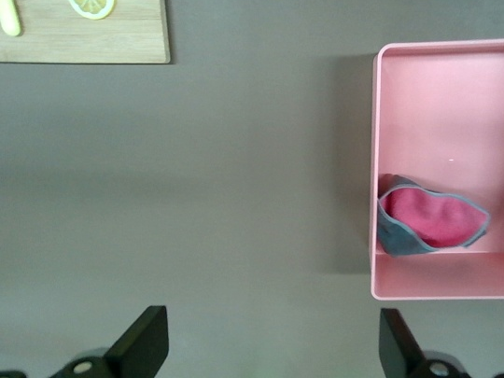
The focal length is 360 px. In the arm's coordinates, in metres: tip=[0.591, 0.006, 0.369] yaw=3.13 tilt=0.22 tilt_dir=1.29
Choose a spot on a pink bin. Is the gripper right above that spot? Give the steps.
Pink bin: at (375, 147)
Where the gripper would land: (305, 142)
Error right in the image ≈ 0.083 m
Error up in the image ≈ 0.017 m
Image right, in the arm's axes = (cos(yaw), sin(yaw)) = (cos(3.13), sin(3.13)) = (-1.000, 0.012)
Image up, in the arm's axes = (-sin(yaw), cos(yaw)) = (-0.012, -1.000)
Move = error right · image right + error up · image up = 0.083 · (-1.000, 0.012) + 0.017 · (-0.012, -1.000) = (-0.083, -0.016) m
Goal = tip + move = (0.591, 0.006) + (-0.083, -0.016) = (0.508, -0.010) m
Length of the move = √((-0.083)² + (-0.016)²) = 0.085 m
Lined up (within 0.02 m)? 0.085 ≥ 0.02, so no
